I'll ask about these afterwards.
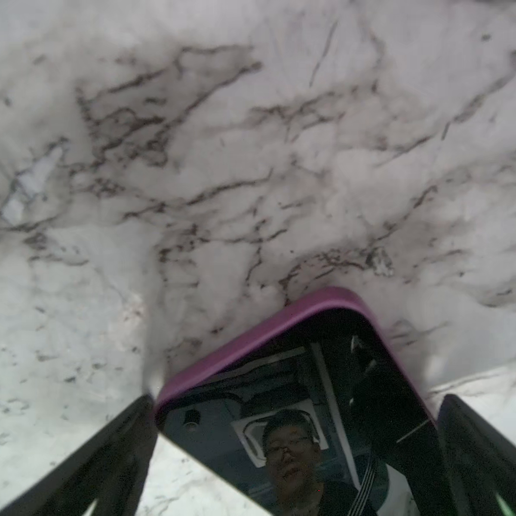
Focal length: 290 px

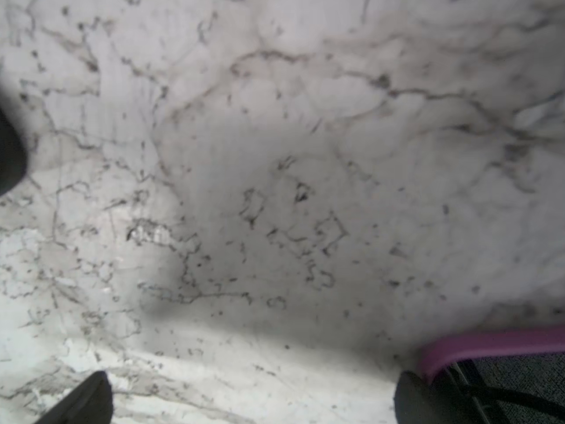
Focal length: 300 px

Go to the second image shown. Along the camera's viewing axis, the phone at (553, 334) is 86 mm out.
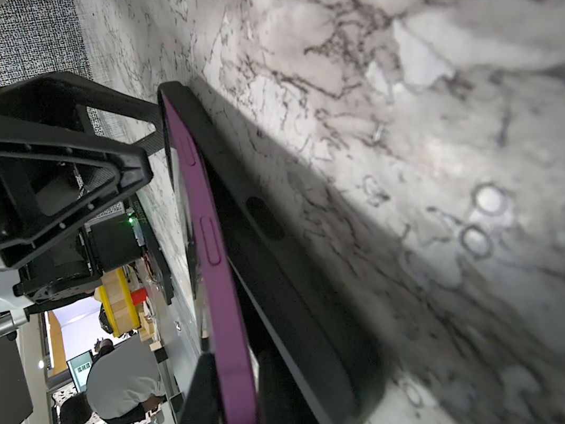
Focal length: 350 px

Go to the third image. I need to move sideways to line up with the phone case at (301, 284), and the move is 17 mm to the right.
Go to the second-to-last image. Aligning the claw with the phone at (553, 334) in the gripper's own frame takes 88 mm to the right and 21 mm up.
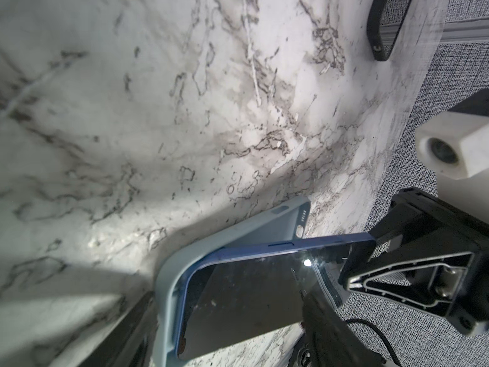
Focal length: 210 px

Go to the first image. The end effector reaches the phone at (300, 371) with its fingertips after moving 1 mm to the right, 19 mm up and 1 mm back.
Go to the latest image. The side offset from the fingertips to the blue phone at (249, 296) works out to 13 mm to the right.
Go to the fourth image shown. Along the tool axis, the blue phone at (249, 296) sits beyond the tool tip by 22 mm.
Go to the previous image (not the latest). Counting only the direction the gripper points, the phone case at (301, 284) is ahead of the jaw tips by 13 mm.
